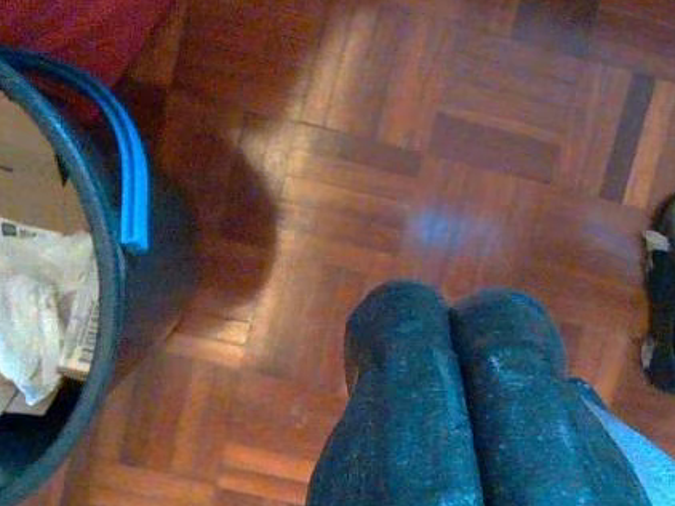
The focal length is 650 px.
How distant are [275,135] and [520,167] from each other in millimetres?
245

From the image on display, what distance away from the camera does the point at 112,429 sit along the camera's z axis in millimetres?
688

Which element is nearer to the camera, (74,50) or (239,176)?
(74,50)

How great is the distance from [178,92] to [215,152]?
0.07 meters

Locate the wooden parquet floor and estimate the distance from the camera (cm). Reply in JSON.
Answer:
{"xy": [525, 138], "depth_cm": 63.6}

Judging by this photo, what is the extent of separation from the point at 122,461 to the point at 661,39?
0.70 m

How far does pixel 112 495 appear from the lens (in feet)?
2.28

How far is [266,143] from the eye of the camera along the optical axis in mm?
652

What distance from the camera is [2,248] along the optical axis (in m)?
0.53

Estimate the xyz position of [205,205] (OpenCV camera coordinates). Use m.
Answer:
(-0.131, -0.046, 0.660)

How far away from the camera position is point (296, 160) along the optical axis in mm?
652

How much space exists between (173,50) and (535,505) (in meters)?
0.66

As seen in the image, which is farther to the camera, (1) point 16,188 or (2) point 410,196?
(2) point 410,196

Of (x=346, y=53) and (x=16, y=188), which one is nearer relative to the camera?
(x=16, y=188)

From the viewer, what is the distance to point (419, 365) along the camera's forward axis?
0.07 m

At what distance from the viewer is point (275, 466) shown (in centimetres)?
68.1

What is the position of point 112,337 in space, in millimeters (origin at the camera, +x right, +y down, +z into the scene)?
(-132, 50, 392)

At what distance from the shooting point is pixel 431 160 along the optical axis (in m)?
0.64
